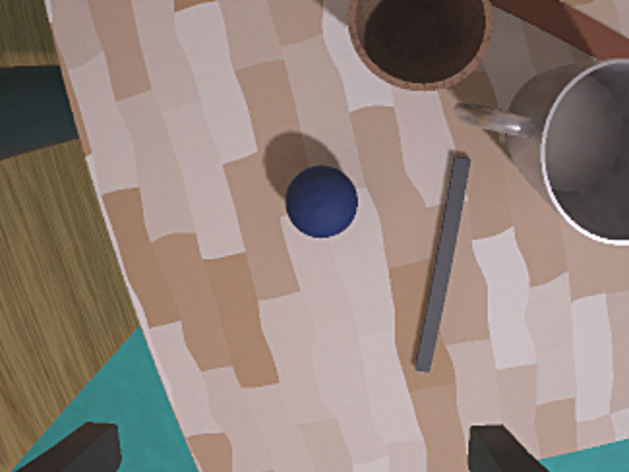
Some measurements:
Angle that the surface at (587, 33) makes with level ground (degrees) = 0
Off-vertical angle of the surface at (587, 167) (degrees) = 90
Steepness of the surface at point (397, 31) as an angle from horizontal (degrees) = 0
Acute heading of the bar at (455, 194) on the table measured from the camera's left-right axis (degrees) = 84
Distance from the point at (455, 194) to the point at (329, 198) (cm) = 8.2
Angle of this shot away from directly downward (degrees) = 17
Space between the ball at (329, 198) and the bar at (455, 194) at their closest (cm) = 5.5
